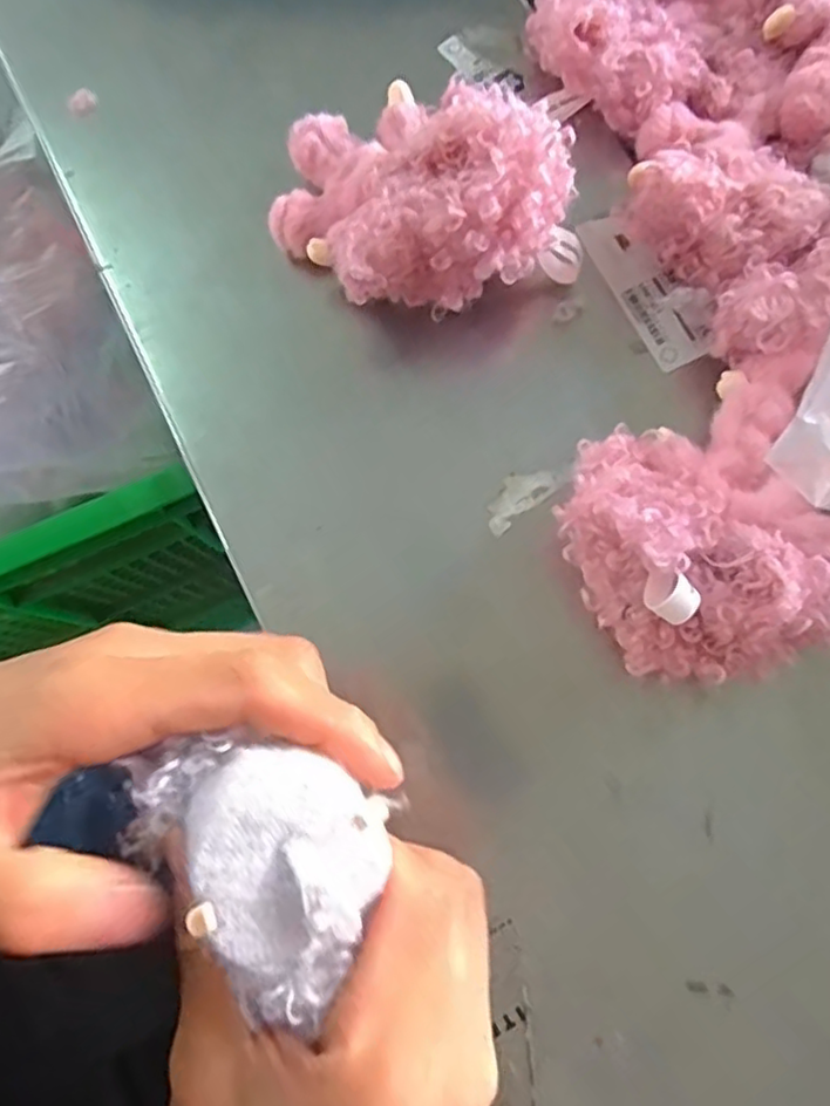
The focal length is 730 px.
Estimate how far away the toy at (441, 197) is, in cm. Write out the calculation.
Edges: (276, 199), (574, 197)
True span ≈ 12.2 cm
Apparent span = sqrt((574 - 276)^2 + (199 - 197)^2) = 298 px
Depth = focal length * true span / apparent span = 730 * 12.2 / 298 = 29.9 cm
